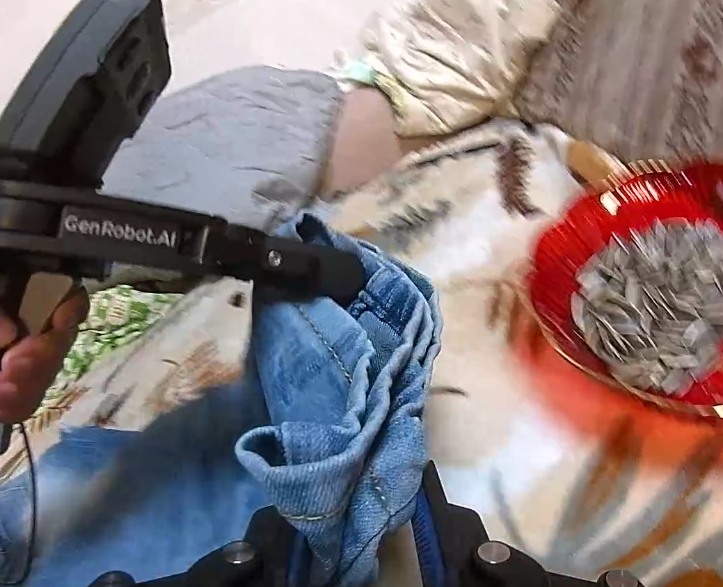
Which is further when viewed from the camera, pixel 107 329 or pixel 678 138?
pixel 107 329

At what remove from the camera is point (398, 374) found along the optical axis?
0.428ft

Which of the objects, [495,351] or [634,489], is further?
[495,351]

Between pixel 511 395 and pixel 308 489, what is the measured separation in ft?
0.496

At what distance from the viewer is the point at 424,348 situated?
0.139m

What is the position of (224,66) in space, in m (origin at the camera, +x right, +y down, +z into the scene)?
(-0.317, -0.551, 0.876)

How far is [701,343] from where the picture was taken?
0.166 m

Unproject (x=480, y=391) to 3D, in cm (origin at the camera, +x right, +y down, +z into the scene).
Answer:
(6.5, 5.3, 22.2)

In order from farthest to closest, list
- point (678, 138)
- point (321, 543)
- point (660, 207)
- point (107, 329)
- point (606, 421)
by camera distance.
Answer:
point (107, 329), point (678, 138), point (660, 207), point (606, 421), point (321, 543)

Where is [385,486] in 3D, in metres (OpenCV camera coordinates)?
(0.006, 0.049, 0.100)

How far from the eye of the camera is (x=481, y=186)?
453 mm

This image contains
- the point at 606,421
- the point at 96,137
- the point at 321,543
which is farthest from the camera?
the point at 606,421

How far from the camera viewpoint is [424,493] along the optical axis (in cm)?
9.8

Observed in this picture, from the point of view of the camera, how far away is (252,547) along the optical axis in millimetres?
75

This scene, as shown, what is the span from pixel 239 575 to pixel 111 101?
16.5 cm

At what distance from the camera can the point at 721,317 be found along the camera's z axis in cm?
16.9

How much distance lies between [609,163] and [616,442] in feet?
0.810

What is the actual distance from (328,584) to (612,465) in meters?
0.130

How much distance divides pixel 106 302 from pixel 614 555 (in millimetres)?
746

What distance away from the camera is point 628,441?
15.4cm

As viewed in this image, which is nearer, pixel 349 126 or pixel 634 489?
pixel 634 489

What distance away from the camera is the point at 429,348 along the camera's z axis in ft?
0.467
